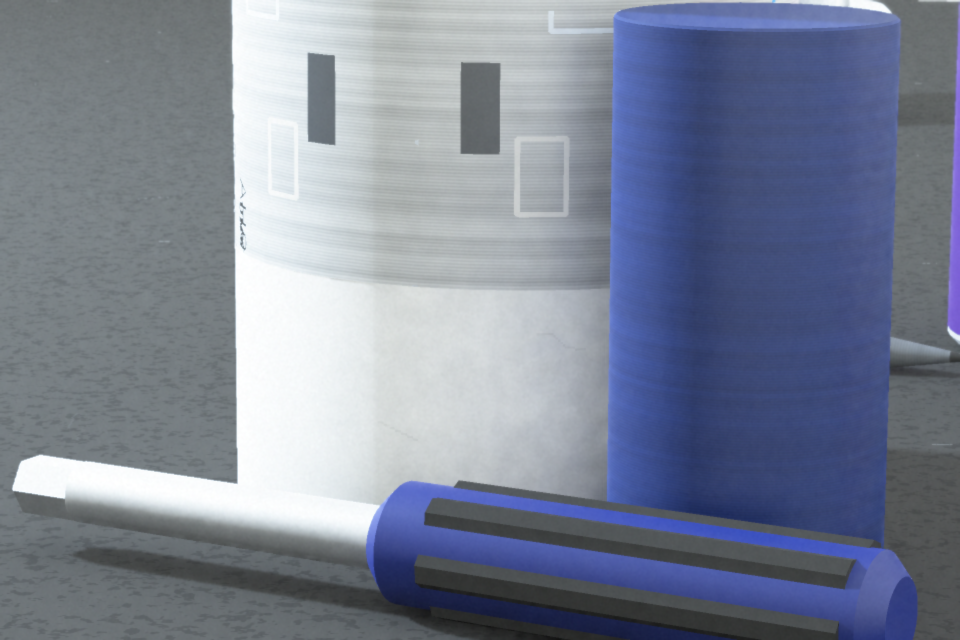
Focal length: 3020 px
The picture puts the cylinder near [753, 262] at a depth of 401 millimetres.
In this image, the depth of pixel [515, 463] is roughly 442 millimetres.
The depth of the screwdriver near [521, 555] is 400 millimetres.
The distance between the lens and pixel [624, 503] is 419 millimetres.
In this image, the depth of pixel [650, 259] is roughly 408 millimetres.
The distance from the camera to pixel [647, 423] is 412 millimetres.
